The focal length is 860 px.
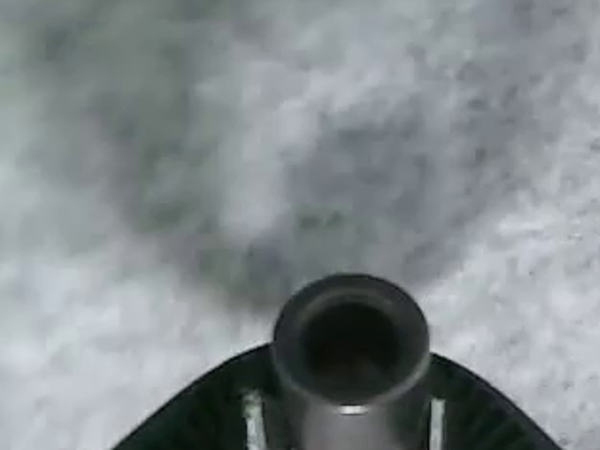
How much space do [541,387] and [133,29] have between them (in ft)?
0.361

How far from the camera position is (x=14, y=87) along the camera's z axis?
88 mm

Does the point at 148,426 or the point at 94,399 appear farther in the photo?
the point at 94,399

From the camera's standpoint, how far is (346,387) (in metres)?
0.106

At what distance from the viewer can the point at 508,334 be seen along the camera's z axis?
0.144 metres

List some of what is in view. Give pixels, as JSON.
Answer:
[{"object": "black sleeve", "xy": [349, 349]}]

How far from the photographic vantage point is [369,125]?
10.2 cm

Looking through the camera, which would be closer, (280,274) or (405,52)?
(405,52)

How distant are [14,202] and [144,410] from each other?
49 mm

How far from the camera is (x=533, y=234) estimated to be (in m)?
0.125

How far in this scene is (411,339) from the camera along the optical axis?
0.107 metres

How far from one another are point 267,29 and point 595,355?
0.100m

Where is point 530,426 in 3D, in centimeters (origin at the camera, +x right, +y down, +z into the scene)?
(2.9, 2.6, 10.7)

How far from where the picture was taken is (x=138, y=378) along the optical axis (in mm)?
130

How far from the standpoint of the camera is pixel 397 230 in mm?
117

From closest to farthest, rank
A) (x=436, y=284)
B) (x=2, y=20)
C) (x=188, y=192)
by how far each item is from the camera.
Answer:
1. (x=2, y=20)
2. (x=188, y=192)
3. (x=436, y=284)

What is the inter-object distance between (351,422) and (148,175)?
0.038 m

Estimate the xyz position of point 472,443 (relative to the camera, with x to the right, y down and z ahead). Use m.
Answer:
(0.022, 0.028, 0.107)
